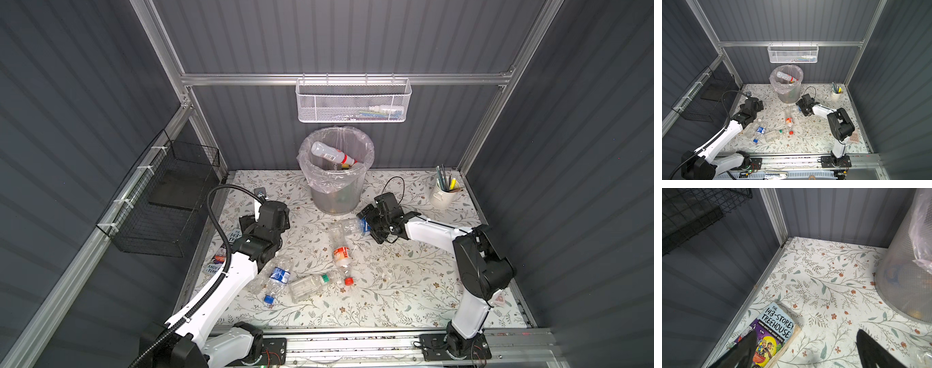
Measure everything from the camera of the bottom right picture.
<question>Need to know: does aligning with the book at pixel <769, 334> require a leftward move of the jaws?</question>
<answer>Yes.</answer>
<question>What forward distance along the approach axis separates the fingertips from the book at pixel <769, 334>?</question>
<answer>4.9 in or so.</answer>
